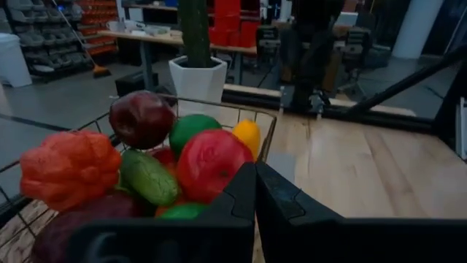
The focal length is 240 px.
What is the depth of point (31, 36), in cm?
321.1
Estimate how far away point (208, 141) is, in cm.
22.0
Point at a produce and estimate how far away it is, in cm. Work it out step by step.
Pixel: (141, 117)
Edge pixels: (115, 133), (168, 106)
Apparent size = sqrt((168 - 115)^2 + (133 - 106)^2) = 59 px
Actual size: about 7.3 cm
Distance = focal length * actual size / apparent size = 240 * 7.3 / 59 = 29.7 cm
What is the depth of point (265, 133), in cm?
58.5
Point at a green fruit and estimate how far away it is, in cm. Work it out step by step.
Pixel: (144, 174)
Edge pixels: (137, 192), (159, 162)
Apparent size = sqrt((159 - 137)^2 + (192 - 162)^2) = 37 px
Actual size: about 3.8 cm
Distance = focal length * actual size / apparent size = 240 * 3.8 / 37 = 24.6 cm
